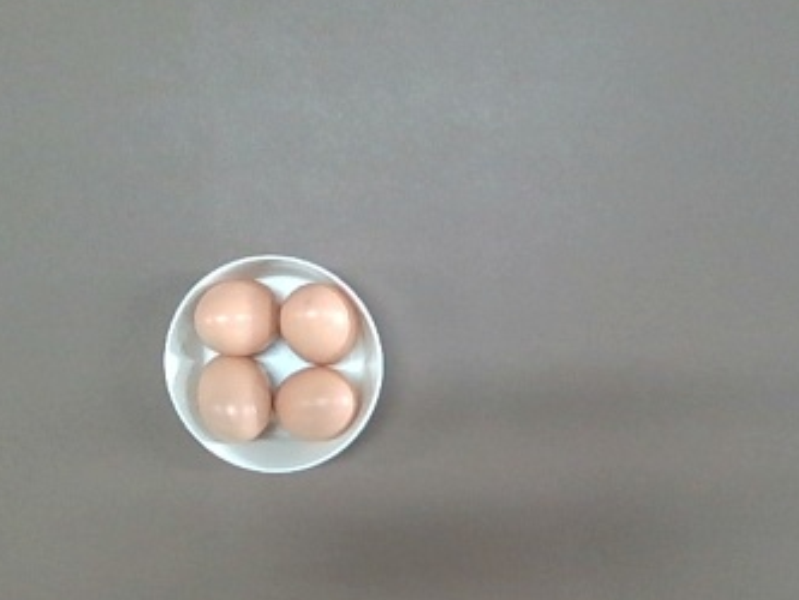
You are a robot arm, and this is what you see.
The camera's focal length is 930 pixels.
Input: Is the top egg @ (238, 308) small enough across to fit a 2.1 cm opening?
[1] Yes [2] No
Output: 2
